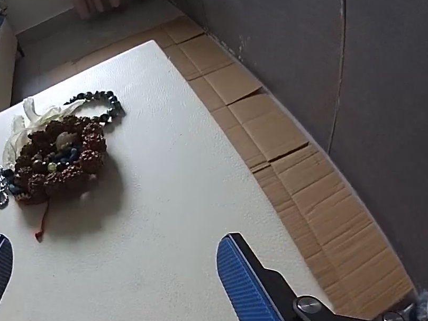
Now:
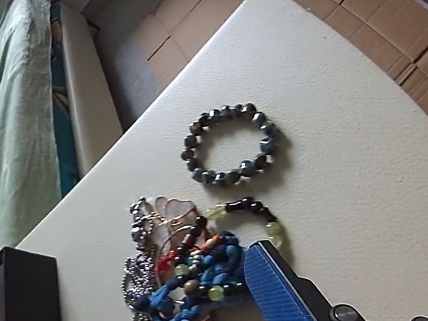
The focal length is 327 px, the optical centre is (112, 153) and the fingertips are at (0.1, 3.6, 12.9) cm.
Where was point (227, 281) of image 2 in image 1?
[62, 164]
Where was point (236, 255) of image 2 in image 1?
[76, 152]
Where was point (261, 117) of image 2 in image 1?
[113, 98]
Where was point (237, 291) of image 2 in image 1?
[68, 170]
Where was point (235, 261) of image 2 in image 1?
[70, 157]
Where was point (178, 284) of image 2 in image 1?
[28, 165]
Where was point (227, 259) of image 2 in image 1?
[70, 154]
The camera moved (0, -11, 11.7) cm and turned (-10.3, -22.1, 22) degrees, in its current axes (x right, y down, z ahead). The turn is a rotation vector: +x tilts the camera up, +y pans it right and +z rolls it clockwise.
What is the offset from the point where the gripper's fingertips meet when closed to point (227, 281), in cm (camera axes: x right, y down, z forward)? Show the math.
Match in image 1: (62, 164)
Lens distortion: too large to triangulate
Depth ~ 15.3 cm
Right of the camera ~ 6.0 cm
Down from the camera ~ 6.6 cm
Offset = (right, down, depth) - fingertips = (6.0, 6.6, 15.3) - (0.1, 3.6, 12.9) = (5.9, 3.0, 2.4) cm
Between the fingers? no
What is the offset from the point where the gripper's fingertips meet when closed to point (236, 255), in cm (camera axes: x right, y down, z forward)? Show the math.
Match in image 1: (76, 152)
Lens distortion: large, but it mostly cancels out here
Corrected for the turn = (76, 152) rotated by (10.3, 22.1, -22) degrees = (193, 82)
Disparity in y = 82 - 255 = -173 px
Pixels from centre = 82 - 153 = -71 px
Depth = (focal length * move down - pixels from centre * move ahead) / disparity = (327 * (-11) - (-71) * 11.7) / (-173) = (-3597 - (-830.7)) / (-173) = -2766.3 / (-173) = 16.0 cm
Right of the camera ~ 6.6 cm
Down from the camera ~ 5.4 cm
Offset = (right, down, depth) - fingertips = (6.6, 5.4, 16.0) - (0.1, 3.6, 12.9) = (6.5, 1.8, 3.1) cm
Between the fingers? no
